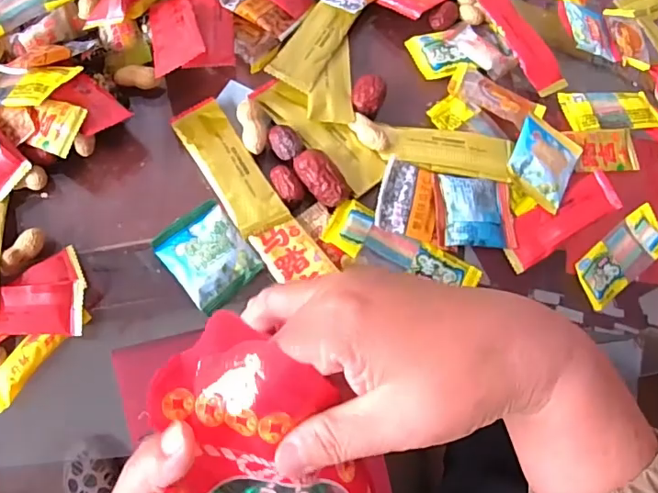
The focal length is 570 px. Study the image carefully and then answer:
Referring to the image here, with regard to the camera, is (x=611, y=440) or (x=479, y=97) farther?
(x=479, y=97)

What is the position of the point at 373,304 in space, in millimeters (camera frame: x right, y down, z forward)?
(17, 22, 213)

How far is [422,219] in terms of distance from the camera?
35.5 centimetres

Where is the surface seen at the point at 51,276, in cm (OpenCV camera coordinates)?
(-17.1, 1.2, 32.3)

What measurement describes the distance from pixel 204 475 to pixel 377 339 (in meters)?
0.10

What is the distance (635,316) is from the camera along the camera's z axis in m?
0.86

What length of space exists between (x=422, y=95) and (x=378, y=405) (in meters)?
0.25

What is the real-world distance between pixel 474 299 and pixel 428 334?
0.02 m

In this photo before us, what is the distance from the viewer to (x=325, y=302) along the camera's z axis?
0.22m

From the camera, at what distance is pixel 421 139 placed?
36.9 cm

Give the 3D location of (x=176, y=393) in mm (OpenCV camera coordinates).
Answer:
(-64, 60, 224)

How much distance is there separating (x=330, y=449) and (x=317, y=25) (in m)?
0.29

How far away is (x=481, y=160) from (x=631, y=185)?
0.61m

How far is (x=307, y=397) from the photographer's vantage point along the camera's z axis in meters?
0.23

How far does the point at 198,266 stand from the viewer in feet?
1.08

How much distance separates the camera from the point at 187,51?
31.9 cm

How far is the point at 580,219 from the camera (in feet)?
1.24

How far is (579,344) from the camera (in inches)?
8.70

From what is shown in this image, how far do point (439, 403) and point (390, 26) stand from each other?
1.009 ft
